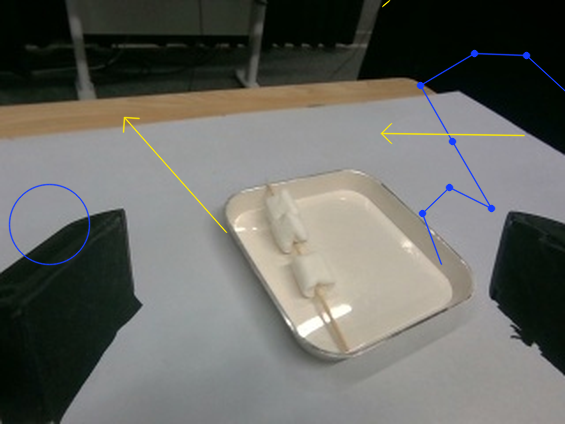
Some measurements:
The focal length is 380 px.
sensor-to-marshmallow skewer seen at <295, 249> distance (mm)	288
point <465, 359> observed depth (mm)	245
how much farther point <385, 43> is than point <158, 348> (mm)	1125
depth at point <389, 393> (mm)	220
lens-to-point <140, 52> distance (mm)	1966
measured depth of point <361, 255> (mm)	296
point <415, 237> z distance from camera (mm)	313
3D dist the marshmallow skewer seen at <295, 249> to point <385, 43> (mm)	1269
